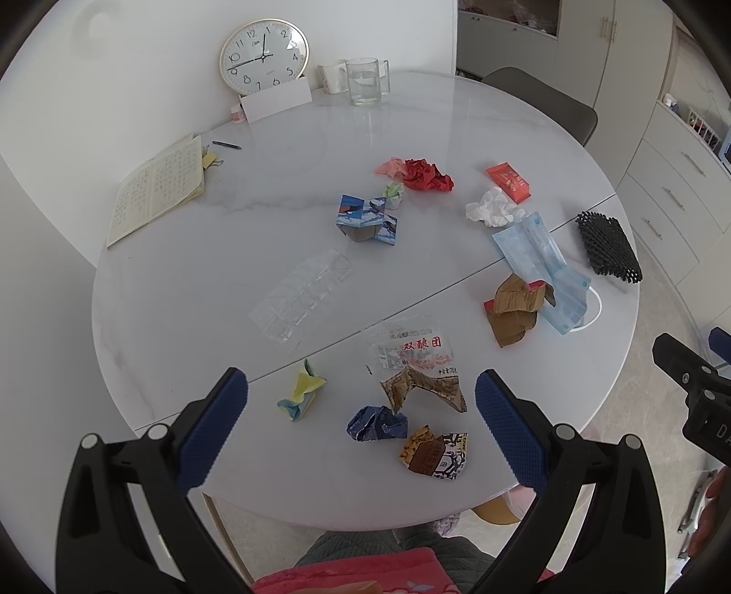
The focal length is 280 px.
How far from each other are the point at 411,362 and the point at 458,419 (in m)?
0.087

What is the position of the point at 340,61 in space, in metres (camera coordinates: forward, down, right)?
(0.631, -0.714, -0.070)

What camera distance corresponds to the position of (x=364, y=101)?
59.6 cm

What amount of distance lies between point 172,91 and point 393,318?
84.0cm

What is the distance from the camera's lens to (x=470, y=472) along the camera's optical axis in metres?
0.229

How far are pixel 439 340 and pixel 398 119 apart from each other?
52.8cm

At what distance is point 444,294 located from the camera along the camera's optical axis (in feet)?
1.073

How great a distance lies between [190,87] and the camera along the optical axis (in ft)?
1.663

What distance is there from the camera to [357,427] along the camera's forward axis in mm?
232

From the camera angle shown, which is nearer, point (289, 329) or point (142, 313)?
point (289, 329)

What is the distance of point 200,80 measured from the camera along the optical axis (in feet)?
1.672

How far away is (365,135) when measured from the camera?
1.692ft

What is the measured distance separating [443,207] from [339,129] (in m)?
0.324

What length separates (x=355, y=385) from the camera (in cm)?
28.5

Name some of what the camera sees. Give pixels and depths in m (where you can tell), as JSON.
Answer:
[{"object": "pen", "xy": [226, 144], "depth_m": 0.571}, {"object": "blue crumpled wrapper", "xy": [378, 423], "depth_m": 0.242}, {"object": "clear blister tray", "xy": [302, 295]}, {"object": "clear snack bag", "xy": [414, 354]}, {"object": "yellow paper wad", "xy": [302, 395], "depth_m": 0.252}, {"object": "notebook", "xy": [155, 192], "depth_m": 0.478}]

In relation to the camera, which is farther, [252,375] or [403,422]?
[252,375]

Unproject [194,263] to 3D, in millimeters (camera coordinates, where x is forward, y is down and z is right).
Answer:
(388, -53, -271)

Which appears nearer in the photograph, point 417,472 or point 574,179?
point 417,472
